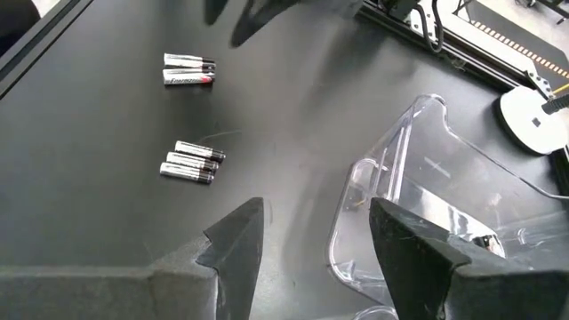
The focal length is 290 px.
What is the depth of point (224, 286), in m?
0.062
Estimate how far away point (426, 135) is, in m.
0.392
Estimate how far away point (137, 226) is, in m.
0.226
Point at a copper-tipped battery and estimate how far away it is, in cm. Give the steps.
Location: (187, 160)
Endpoints: (167, 156), (218, 167)
Size in the image = sqrt((218 - 167)^2 + (167 - 156)^2) = 52 px
True size ≈ 4.5 cm
Distance from the camera = focal length * true size / size in the image = 290 * 4.5 / 52 = 25.1 cm
